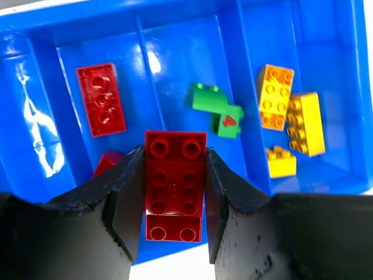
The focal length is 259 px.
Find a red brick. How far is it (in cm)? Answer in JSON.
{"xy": [174, 192], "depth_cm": 13.3}
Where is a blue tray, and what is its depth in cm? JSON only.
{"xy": [172, 51], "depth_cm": 25.9}
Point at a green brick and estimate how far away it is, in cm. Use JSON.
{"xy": [215, 108], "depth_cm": 22.8}
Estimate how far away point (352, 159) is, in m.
0.238
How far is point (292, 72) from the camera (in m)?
0.263
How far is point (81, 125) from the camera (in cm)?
25.5
